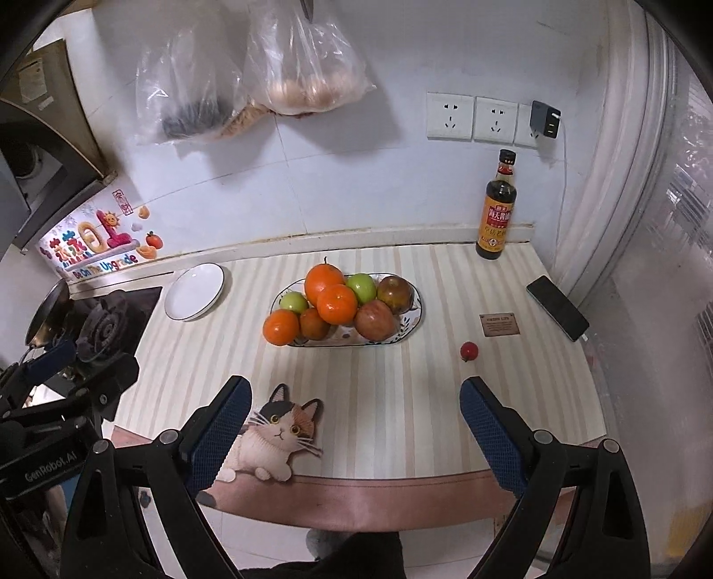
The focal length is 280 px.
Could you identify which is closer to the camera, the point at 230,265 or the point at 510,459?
the point at 510,459

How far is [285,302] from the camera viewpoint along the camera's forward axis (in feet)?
1.574

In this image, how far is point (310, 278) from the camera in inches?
18.98

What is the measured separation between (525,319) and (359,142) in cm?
45.5

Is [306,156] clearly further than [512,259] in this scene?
No

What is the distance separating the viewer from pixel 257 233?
0.611 m

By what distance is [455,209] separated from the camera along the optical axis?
1.798ft

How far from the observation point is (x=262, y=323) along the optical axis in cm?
52.9

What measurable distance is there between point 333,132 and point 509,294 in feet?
1.508

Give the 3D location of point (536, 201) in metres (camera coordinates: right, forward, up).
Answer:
(0.418, 0.503, 0.234)

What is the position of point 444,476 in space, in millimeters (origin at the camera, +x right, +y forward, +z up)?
(127, 320, -245)

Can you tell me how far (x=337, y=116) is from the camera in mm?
398

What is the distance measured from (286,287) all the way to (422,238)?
1.054 feet

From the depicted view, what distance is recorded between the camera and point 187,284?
2.024ft

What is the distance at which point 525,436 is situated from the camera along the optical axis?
6.9 cm

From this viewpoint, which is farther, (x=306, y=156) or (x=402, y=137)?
(x=306, y=156)

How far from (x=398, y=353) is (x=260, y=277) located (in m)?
0.358

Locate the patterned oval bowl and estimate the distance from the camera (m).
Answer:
(412, 323), 0.461 m
